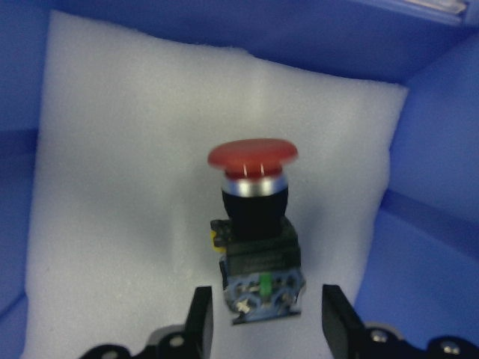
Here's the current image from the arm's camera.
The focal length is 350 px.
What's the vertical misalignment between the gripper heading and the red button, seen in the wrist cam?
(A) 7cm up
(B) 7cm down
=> (A) 7cm up
